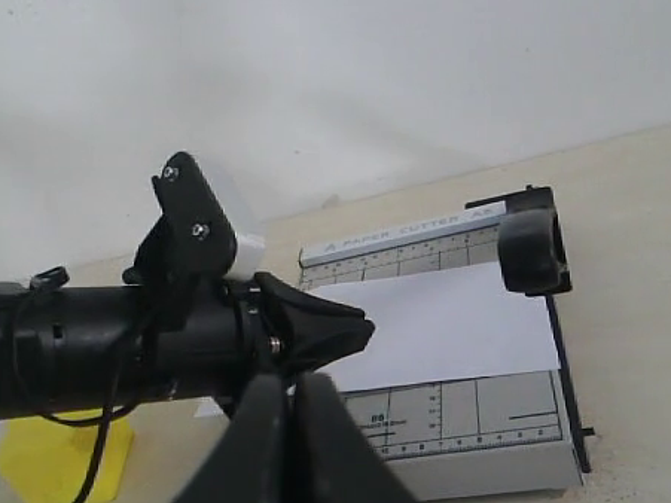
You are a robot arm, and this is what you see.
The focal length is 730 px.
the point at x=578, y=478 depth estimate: 0.37 meters
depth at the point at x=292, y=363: 0.36 meters
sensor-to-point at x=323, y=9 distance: 0.62 meters
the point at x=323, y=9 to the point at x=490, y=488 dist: 0.41 meters
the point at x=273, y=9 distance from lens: 0.63 meters
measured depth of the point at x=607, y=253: 0.53 meters
